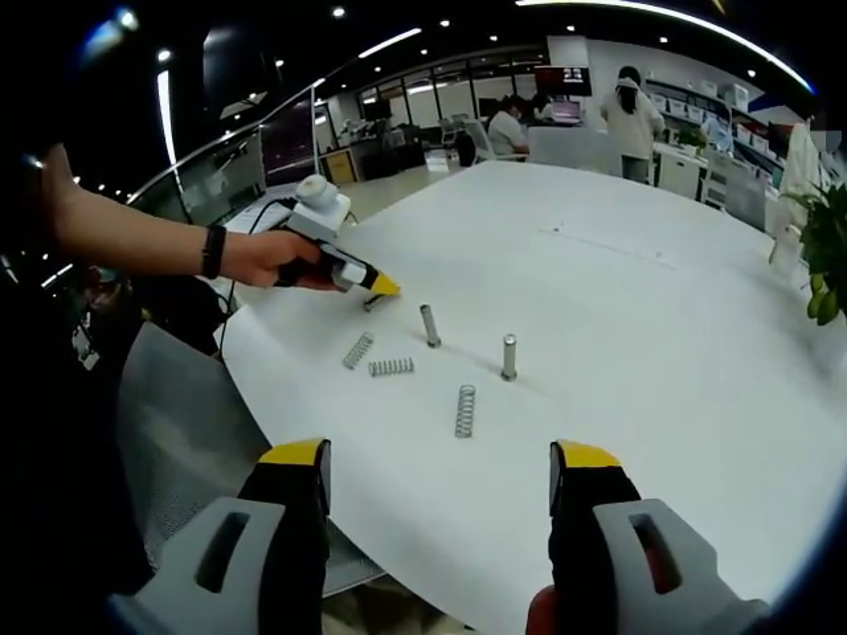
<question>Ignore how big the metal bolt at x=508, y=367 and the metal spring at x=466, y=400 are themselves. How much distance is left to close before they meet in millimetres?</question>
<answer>Approx. 31 mm</answer>
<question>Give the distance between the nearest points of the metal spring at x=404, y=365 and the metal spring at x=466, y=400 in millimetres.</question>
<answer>Approx. 63 mm</answer>
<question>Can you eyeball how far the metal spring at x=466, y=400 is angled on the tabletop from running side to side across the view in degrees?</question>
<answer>Approx. 80 degrees</answer>
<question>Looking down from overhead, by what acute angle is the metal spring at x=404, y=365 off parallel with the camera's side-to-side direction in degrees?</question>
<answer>Approx. 2 degrees</answer>
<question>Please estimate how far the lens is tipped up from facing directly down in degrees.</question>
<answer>Approx. 49 degrees</answer>
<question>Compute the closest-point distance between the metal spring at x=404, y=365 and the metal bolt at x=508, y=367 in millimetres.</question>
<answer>Approx. 99 mm</answer>
